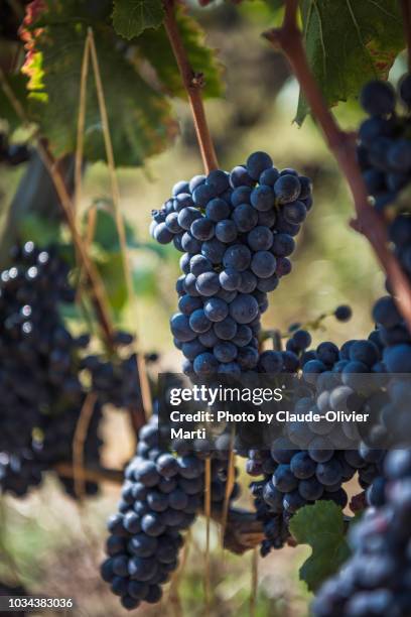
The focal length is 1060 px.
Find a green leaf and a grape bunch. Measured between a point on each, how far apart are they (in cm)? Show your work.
Green leaf: at (320, 540), depth ≈ 61.2 cm
Grape bunch: at (231, 257), depth ≈ 64.0 cm
Gap across the image ≈ 17.3 cm
Depth gap = 64.0 - 61.2 = 2.8 cm
Distance = sqrt(gap across the image^2 + depth gap^2) = sqrt(17.3^2 + 2.8^2) = 17.5 cm
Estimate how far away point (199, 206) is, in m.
0.649
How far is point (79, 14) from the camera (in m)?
0.818
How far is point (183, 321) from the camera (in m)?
0.659
